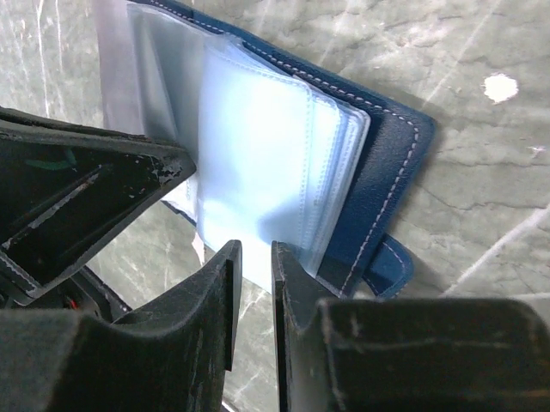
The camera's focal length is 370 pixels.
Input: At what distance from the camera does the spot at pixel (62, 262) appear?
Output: 0.148 m, roughly.
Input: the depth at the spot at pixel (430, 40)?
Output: Roughly 0.097 m from the viewpoint.
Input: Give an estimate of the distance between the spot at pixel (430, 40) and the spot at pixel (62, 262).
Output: About 0.151 m apart.
